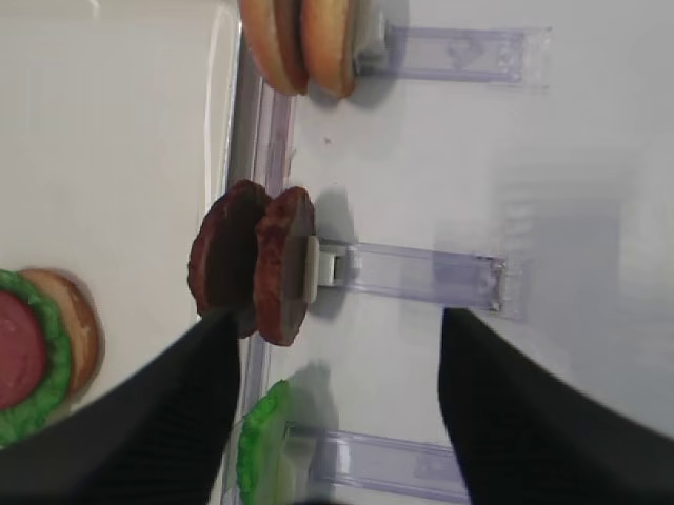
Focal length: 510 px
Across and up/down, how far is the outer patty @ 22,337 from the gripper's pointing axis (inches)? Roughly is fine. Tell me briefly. You'd move 8 inches to the left and 5 inches down.
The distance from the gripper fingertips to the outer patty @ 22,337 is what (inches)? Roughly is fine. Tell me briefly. Approximately 12 inches.
